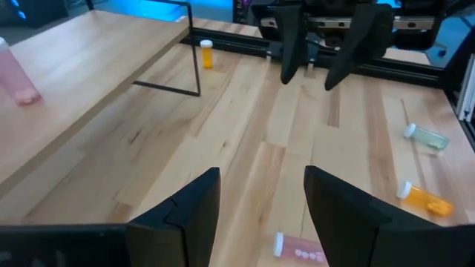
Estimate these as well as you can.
Question: If this photo were rotated 90 degrees counterclockwise, would the white cap at pixel column 406, row 185 be above or below the small pink translucent pill bottle at pixel column 297, row 248?
Answer: above

Question: Where would you grab the white cap at pixel column 406, row 185, its right or left side, to pull it in toward the middle of the image?
Answer: left

Question: Turn this photo upside down. Is the small pink translucent pill bottle at pixel column 297, row 248 then to the left or right of the gripper?
Answer: left

